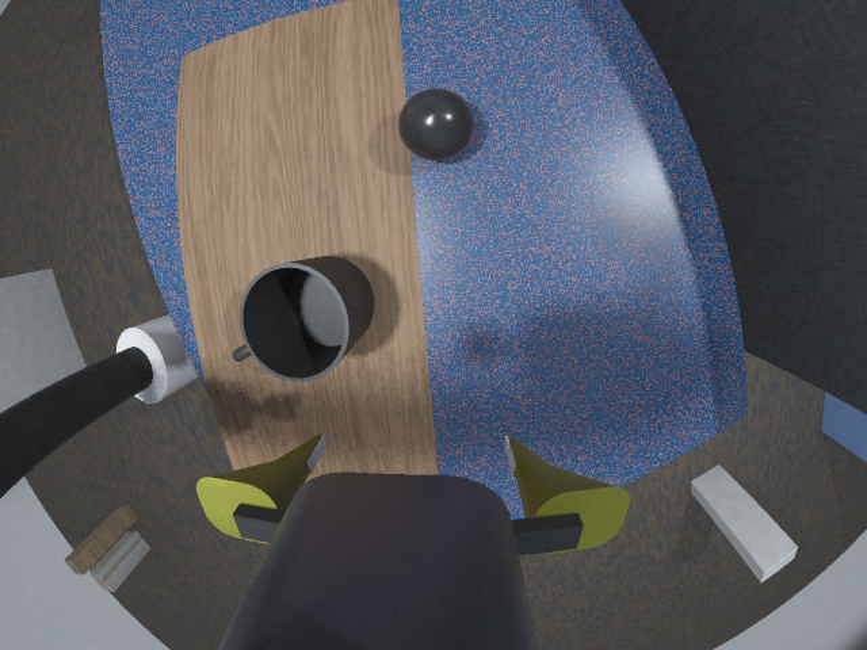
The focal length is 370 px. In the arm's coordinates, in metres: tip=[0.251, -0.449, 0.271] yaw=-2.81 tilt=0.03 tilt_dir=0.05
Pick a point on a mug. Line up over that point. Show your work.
Mug: at (304, 316)
Where the gripper would land: (435, 322)
Offset right in the image ≈ -0.115 m
Offset up in the image ≈ 0.007 m
Image right, in the arm's axes = (cos(yaw), sin(yaw)) = (cos(-2.81), sin(-2.81)) = (-0.946, -0.326)
Image up, in the arm's axes = (-sin(yaw), cos(yaw)) = (0.326, -0.946)
Move = offset right × image right + offset up × image up = -0.115 × (-0.946, -0.326) + 0.007 × (0.326, -0.946) = (0.111, 0.031) m
Target = tip + move = (0.251, -0.449) + (0.111, 0.031) = (0.362, -0.418) m
Length of the move = √(0.111² + 0.031²) = 0.115 m
Lined up already (within 0.02 m)? 0.115 ≥ 0.02, so no
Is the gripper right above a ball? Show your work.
Ball: at (436, 123)
Where the gripper would land: (435, 322)
Offset right in the image ≈ 0.005 m
Offset up in the image ≈ 0.150 m
Image right, in the arm's axes = (cos(yaw), sin(yaw)) = (cos(-2.81), sin(-2.81)) = (-0.946, -0.326)
Image up, in the arm's axes = (-sin(yaw), cos(yaw)) = (0.326, -0.946)
Move = offset right × image right + offset up × image up = 0.005 × (-0.946, -0.326) + 0.150 × (0.326, -0.946) = (0.044, -0.144) m
Target = tip + move = (0.251, -0.449) + (0.044, -0.144) = (0.295, -0.593) m
Length of the move = √(0.044² + (-0.144)²) = 0.151 m
Lined up (within 0.02 m)? 0.151 ≥ 0.02, so no
